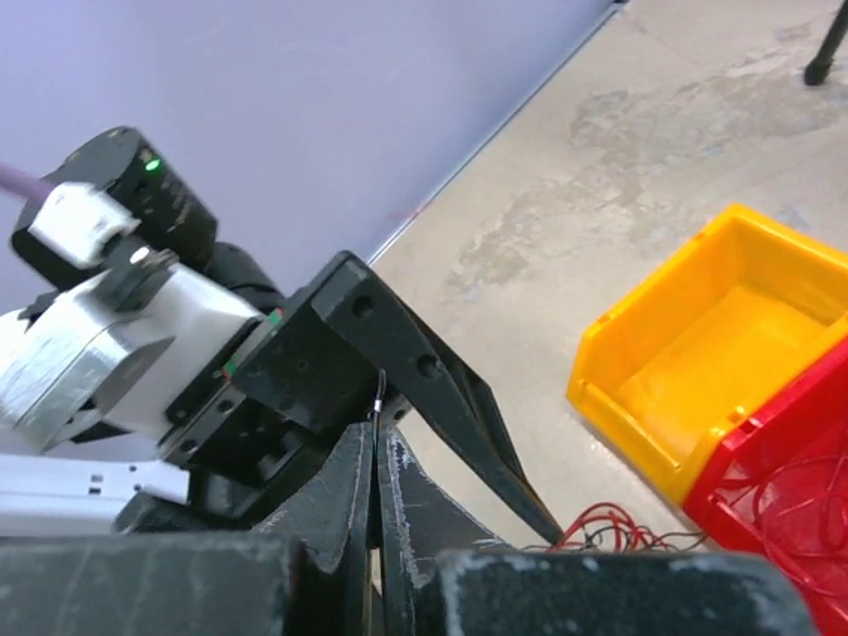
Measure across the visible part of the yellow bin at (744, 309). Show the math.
Actual size ~ 18.2 cm
Edges: (610, 440), (809, 239)
Size in pixels = sqrt((809 - 610)**2 + (440 - 239)**2) = 283 px
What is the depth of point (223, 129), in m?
0.620
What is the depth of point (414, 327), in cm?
19.8
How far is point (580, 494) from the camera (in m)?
0.452
